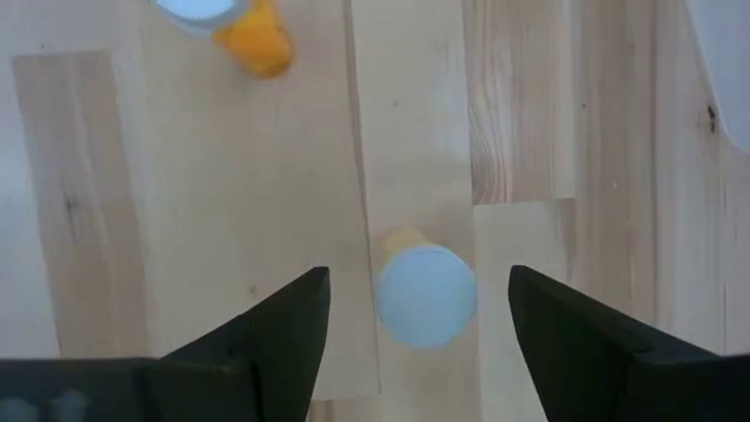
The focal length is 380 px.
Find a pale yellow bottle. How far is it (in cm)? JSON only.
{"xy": [424, 292], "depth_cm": 9.5}
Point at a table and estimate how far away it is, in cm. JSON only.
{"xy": [234, 223], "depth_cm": 15.8}
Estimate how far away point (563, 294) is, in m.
0.08
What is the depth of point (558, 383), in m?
0.08
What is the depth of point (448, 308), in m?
0.10
